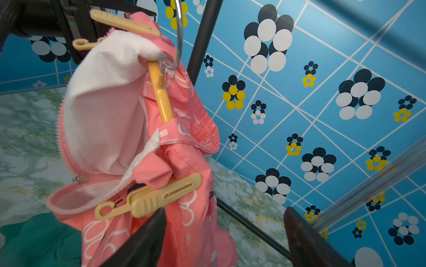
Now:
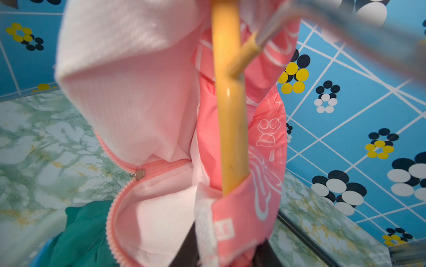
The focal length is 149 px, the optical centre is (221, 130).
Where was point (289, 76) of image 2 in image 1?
[231, 96]
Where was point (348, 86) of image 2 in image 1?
[271, 105]
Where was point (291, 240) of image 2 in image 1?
[240, 230]
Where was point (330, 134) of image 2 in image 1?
[263, 140]
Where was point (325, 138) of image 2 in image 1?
[261, 143]
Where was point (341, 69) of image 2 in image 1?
[265, 92]
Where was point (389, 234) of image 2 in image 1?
[308, 212]
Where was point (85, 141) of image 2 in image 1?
[8, 162]
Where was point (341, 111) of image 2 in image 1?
[268, 122]
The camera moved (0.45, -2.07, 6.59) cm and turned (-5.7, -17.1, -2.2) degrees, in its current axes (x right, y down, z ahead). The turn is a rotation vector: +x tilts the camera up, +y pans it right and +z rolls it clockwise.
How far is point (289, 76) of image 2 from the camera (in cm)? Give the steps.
Same point in image 1: (231, 96)
Lens distortion: small
Corrected for the turn = (231, 96) rotated by (5.7, 17.1, 2.2) degrees = (281, 78)
Shift in x = 281 - 289 = -8 px, too small to triangulate
Depth ~ 44.5 cm
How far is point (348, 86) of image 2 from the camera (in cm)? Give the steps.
Same point in image 1: (271, 105)
Lens distortion: small
Corrected for the turn = (271, 105) rotated by (5.7, 17.1, 2.2) degrees = (331, 87)
Shift in x = 331 - 348 = -17 px
Pixels from centre = 331 - 221 = 110 px
Depth = (focal length * move right - pixels from centre * move ahead) / shift = (149 * 0.45 - 110 * 6.59) / (-17) = (67.05 - 724.9) / (-17) = -657.85 / (-17) = 38.7 cm
